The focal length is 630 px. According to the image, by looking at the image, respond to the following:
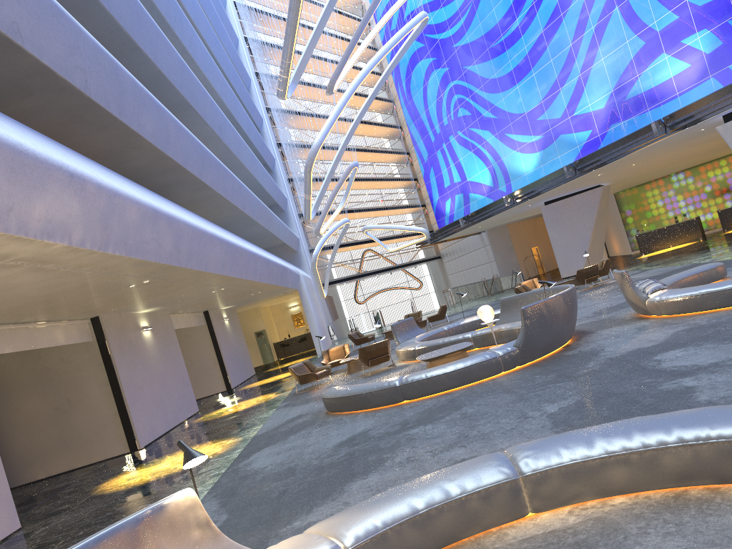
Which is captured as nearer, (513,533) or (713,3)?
(513,533)

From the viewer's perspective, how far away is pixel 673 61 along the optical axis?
2127 cm

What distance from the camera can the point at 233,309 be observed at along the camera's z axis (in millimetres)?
31101

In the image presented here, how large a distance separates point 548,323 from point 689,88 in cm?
1457

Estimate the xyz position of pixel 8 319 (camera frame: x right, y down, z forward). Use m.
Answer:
(-6.57, 0.44, 11.64)

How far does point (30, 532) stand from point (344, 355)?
11.5m

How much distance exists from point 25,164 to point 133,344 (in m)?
11.6

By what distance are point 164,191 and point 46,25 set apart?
36.0ft

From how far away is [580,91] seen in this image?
84.6 ft

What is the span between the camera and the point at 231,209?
24.3m

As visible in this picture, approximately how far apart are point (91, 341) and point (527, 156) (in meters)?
22.1

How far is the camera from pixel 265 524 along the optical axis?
20.9 ft

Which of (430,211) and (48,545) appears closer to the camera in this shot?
(48,545)

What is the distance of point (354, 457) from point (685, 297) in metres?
6.56

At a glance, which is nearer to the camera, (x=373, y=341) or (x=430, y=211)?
(x=373, y=341)

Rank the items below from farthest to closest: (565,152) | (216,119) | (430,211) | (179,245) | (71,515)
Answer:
(430,211), (565,152), (216,119), (179,245), (71,515)

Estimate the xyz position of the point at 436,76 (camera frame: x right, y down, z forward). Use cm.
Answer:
(402, -1256, 3617)

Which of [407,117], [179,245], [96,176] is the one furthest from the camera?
[407,117]

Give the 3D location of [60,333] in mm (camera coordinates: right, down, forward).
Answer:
(-6748, 824, 13991)

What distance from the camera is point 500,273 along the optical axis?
46.0 meters

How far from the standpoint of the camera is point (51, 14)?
26.7 feet

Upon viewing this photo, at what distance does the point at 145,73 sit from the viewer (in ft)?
54.1

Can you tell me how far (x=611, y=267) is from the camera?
30219 millimetres
